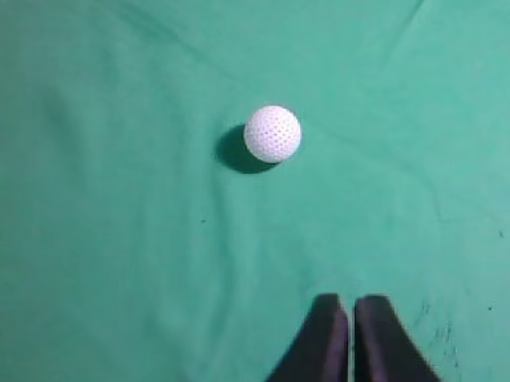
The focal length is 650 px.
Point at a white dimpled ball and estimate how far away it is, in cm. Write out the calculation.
Pixel: (272, 129)
Edges: (272, 106), (272, 162)
Span in the image = 162 − 106 = 56 px
Actual span ≈ 3.9 cm
Depth = focal length × actual span ÷ span in the image = 650 × 3.9 ÷ 56 = 45.3 cm
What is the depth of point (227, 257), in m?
0.457
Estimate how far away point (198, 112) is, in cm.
50.2
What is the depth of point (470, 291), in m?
0.448
